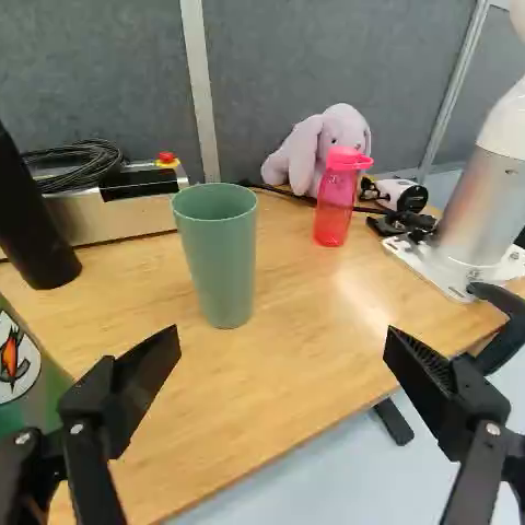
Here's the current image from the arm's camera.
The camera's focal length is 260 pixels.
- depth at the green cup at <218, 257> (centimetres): 26.2
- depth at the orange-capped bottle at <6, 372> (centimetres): 15.0
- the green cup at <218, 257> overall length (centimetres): 17.6
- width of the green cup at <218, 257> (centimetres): 7.2
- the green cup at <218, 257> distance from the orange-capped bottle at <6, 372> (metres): 0.167
